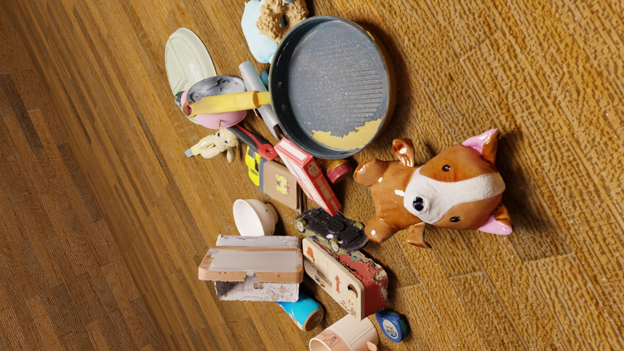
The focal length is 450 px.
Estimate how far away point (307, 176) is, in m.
0.735
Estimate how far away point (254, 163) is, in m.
0.929
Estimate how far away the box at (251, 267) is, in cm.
86.9
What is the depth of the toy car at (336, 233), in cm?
77.8
